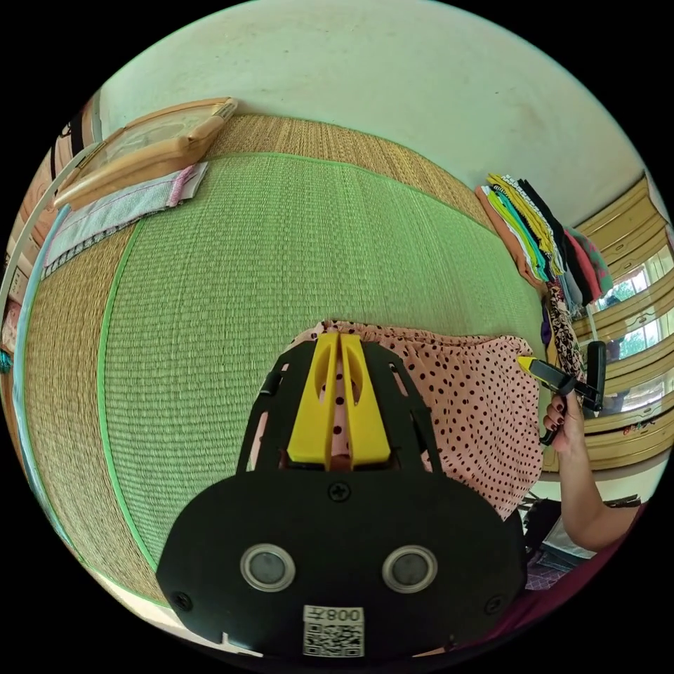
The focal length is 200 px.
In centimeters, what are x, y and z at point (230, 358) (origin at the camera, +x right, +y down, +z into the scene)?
(-14.0, 1.9, 22.5)

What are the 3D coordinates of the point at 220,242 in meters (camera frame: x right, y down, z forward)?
(-0.189, -0.156, 0.249)

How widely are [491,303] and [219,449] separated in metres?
0.698

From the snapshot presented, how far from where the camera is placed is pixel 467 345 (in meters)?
0.360

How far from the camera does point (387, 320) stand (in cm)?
31.6

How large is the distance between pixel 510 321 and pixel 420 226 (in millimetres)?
425

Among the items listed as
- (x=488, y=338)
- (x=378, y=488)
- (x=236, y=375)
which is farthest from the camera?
(x=488, y=338)

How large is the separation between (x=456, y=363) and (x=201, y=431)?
0.415 metres

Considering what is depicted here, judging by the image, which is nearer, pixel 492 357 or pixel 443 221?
pixel 492 357

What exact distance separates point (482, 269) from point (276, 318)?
0.618 meters

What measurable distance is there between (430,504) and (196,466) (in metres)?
0.270

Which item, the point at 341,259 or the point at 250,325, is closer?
the point at 250,325

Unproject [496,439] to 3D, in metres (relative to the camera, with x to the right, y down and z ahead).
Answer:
(0.339, 0.210, 0.319)

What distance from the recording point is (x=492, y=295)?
0.487m

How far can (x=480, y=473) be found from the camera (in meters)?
0.284

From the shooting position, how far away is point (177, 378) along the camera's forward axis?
195 mm

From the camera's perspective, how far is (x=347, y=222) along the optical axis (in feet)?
1.125

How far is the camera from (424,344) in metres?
0.315

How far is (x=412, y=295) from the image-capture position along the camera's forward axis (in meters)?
0.352

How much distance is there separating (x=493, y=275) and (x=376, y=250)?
0.491m

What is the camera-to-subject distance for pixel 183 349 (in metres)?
0.204

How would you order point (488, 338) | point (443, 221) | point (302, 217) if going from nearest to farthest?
point (302, 217), point (488, 338), point (443, 221)
